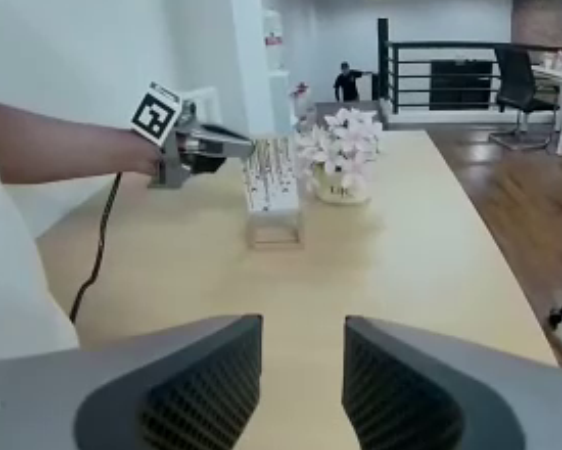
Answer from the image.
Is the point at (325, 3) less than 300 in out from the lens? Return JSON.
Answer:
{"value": true}
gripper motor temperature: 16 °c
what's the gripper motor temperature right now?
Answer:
the gripper motor is at 16 °c.
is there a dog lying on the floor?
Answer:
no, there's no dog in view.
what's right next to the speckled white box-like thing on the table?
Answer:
a pot of pale pink flowers is next to it.
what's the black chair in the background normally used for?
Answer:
sitting on
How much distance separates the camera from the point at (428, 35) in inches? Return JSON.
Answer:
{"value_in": 165.0}
